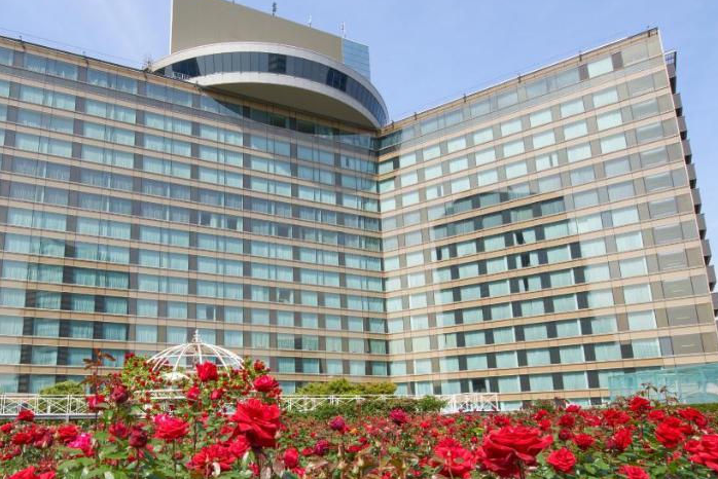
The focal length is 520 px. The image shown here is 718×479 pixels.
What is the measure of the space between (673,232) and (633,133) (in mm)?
9864

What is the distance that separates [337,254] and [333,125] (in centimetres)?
1610

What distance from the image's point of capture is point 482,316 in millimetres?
54375

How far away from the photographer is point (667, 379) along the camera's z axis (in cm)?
3203

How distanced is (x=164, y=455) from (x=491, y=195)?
55271mm

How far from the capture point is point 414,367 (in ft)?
182

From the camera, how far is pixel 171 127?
170 feet

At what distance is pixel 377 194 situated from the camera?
214 ft

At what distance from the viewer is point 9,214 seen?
39.9m

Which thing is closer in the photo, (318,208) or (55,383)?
(55,383)

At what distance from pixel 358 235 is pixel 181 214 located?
68.6 ft

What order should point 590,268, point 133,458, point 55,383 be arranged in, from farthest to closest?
point 590,268 → point 55,383 → point 133,458

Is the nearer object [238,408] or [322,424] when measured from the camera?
[238,408]

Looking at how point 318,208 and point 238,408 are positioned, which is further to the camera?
point 318,208

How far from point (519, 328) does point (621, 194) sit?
14.4 metres

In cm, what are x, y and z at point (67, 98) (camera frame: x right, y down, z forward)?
(-2698, -1297, 4649)

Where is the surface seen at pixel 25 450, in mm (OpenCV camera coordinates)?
(-4894, 3075, 6634)

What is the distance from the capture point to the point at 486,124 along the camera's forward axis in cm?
6006

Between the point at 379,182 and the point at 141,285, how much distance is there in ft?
106

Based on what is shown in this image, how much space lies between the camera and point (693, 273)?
46113mm

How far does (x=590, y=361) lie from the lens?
4770cm

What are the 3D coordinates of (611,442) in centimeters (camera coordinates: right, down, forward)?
(291, 242, 636)

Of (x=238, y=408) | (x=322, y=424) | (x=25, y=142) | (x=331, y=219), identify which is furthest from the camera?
(x=331, y=219)
